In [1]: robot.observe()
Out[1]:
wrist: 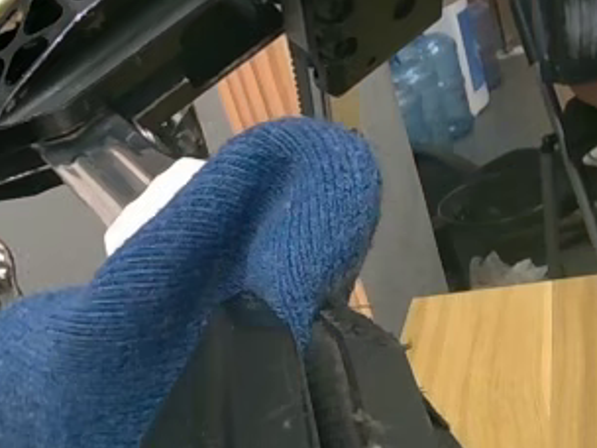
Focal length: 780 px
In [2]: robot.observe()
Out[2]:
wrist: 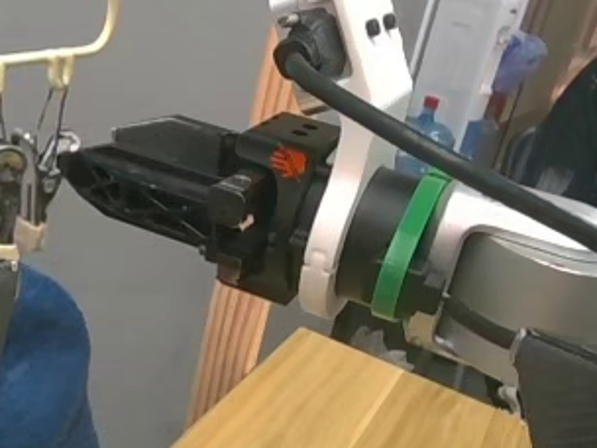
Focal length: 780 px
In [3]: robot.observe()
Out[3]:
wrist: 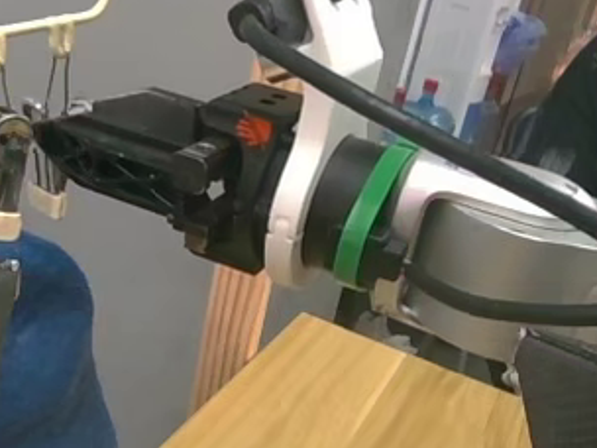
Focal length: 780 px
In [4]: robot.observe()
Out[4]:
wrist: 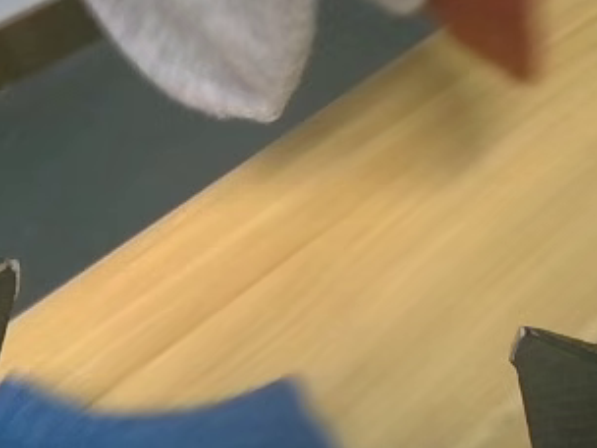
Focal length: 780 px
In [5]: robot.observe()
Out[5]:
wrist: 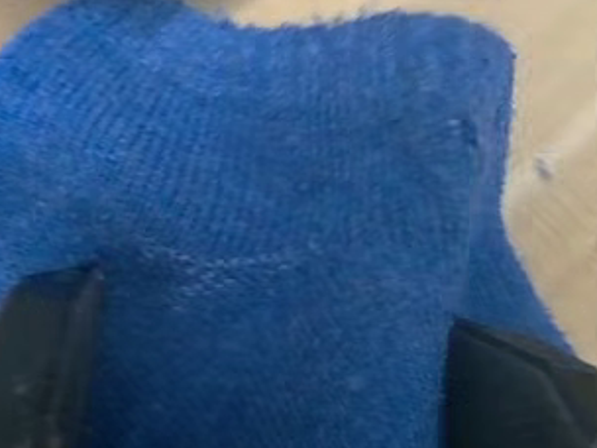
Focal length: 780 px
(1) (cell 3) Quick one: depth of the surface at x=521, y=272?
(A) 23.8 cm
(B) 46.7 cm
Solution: (A) 23.8 cm
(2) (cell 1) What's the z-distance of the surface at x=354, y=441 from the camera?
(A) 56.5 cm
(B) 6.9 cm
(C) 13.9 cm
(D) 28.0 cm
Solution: (B) 6.9 cm
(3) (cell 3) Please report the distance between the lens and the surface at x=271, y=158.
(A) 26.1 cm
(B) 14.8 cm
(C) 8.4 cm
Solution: (A) 26.1 cm
